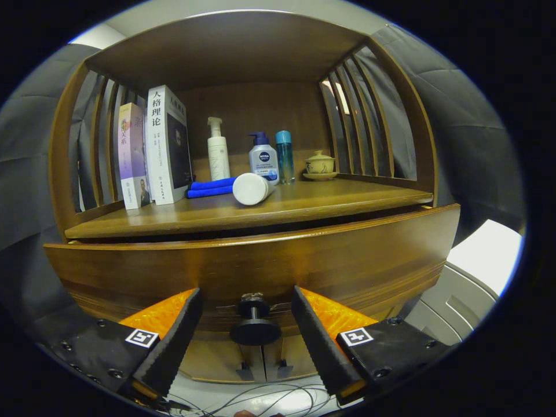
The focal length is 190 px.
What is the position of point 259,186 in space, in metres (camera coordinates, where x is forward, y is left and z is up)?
(0.203, 0.019, 0.027)

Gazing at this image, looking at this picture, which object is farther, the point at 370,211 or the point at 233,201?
the point at 233,201

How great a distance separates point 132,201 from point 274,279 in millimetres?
285

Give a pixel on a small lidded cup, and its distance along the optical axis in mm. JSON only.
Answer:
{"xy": [319, 165], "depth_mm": 423}

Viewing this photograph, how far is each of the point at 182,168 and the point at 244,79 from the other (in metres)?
0.354

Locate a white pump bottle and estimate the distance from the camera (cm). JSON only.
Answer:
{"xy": [218, 150], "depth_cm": 37.1}

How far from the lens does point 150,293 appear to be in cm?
12.3

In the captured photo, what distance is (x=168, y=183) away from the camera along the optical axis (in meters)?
0.272

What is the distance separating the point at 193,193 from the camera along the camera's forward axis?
0.314 m

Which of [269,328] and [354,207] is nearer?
[269,328]

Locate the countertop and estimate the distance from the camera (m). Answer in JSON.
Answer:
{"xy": [198, 218], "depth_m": 0.169}

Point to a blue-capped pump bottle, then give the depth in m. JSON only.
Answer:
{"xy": [263, 158], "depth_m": 0.385}

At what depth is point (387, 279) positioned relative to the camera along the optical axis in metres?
0.161

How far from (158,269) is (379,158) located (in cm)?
40.4

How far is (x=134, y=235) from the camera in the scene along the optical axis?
14.9 centimetres

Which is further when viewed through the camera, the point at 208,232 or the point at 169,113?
the point at 169,113

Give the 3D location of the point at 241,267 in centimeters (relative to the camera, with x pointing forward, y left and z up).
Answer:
(13.0, 2.6, -5.0)

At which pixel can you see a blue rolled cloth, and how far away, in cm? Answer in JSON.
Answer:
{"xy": [211, 185], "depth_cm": 33.1}

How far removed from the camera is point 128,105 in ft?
0.704

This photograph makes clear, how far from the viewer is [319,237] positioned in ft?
0.445

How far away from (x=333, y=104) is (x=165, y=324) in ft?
1.960

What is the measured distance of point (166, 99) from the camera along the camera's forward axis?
249 millimetres
